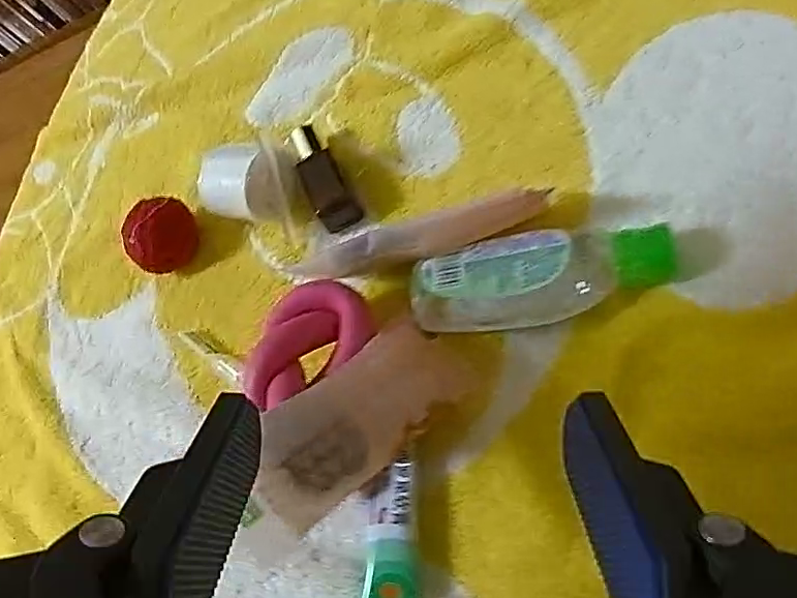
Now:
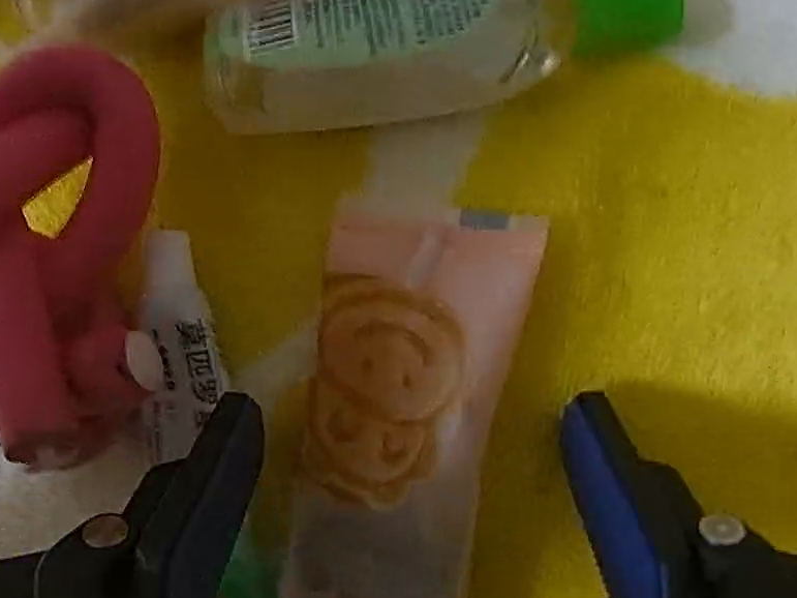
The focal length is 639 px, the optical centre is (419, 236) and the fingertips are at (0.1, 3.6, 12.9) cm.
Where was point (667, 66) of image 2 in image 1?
[675, 293]
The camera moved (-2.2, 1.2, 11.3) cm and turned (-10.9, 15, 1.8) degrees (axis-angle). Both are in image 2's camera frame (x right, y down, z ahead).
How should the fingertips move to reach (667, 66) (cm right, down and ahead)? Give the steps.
Match in image 1: (675, 293)
Lens distortion: large, but it has little effect on this depth
Without the rotation = (675, 293) rotated by (10.9, -15, -1.8) degrees = (495, 166)
Shift in x = 495 - 667 = -172 px
Pixels from centre = 495 - 419 = 76 px
Depth = (focal length * move right - pixels from centre * move ahead) / shift = (639 * (-2.2) - 76 * 11.3) / (-172) = (-1405.8 - 858.8) / (-172) = -2264.6 / (-172) = 13.2 cm
Right of the camera ~ 5.6 cm
Down from the camera ~ -3.8 cm
From the fingertips = (right, down, depth) - fingertips = (5.6, -3.8, 13.2) - (0.1, 3.6, 12.9) = (5.5, -7.4, 0.3) cm
Between the fingers? no
